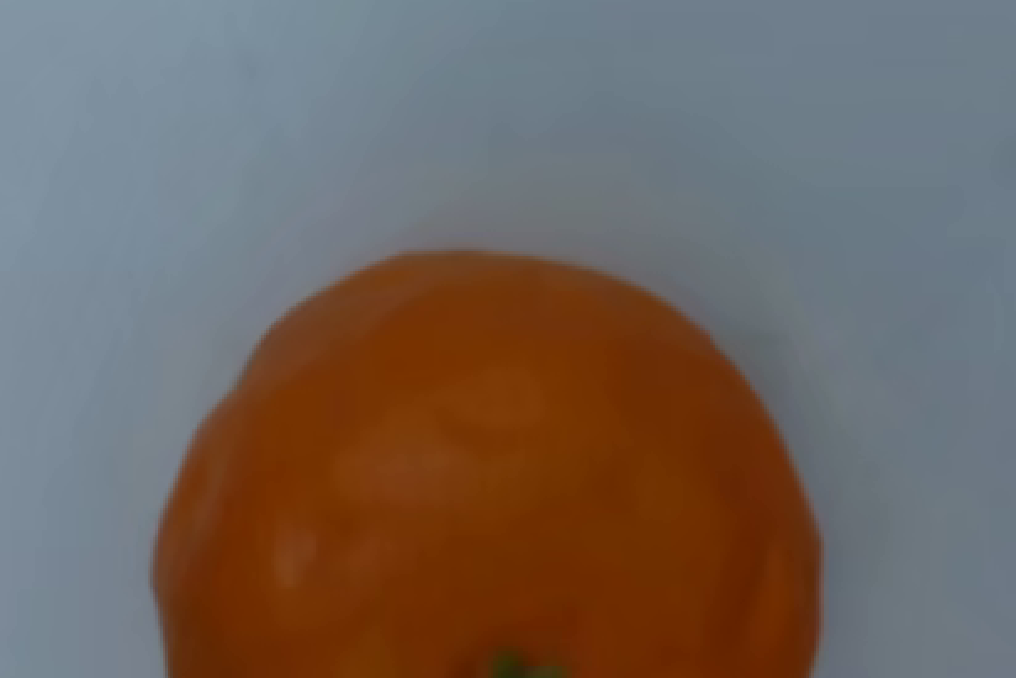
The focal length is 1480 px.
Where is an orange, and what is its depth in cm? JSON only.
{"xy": [487, 526], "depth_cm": 13.6}
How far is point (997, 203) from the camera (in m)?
0.194
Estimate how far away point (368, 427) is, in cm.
13.9
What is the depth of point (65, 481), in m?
0.201
